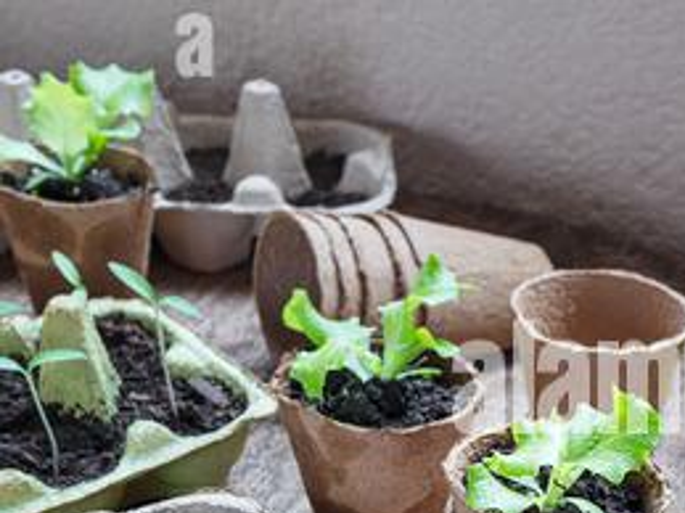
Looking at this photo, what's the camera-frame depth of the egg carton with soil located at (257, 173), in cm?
119.2

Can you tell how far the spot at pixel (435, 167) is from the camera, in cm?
126.1

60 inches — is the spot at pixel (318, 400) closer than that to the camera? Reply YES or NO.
YES.

